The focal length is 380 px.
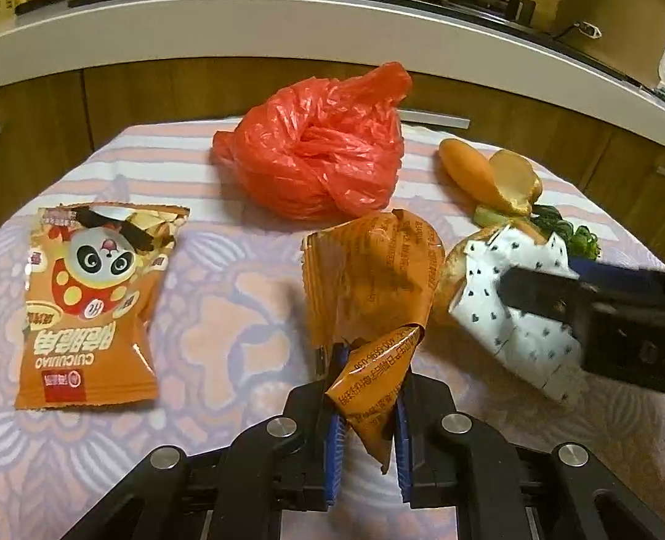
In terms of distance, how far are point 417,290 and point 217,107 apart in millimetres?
279

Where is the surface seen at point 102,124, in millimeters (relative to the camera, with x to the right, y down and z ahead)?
(-220, -134, 290)

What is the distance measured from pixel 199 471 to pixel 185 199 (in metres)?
0.17

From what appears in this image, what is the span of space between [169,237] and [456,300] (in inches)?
5.23

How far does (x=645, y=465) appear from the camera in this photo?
0.12 meters

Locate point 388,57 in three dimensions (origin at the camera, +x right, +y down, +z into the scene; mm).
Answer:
(43, -174, 273)

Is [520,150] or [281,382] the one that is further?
[520,150]

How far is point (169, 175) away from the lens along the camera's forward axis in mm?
221

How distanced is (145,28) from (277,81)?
0.12m

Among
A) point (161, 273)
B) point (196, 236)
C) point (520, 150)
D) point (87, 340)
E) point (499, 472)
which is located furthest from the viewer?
point (520, 150)

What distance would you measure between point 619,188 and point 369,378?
55.3cm

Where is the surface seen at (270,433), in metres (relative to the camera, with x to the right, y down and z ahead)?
(-0.014, 0.036, 0.076)

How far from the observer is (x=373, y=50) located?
0.878 feet

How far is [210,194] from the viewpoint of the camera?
0.708 ft

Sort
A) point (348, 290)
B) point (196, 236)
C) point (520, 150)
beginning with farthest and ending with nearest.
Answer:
point (520, 150)
point (196, 236)
point (348, 290)

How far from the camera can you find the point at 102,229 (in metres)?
0.16

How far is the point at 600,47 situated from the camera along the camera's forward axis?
450 mm

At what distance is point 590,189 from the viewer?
42.7 centimetres

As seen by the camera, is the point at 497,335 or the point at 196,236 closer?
the point at 497,335

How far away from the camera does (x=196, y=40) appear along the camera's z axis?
0.24 meters

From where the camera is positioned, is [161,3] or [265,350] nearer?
[265,350]

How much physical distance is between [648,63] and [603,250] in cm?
53.0

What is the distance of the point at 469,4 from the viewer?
469 mm
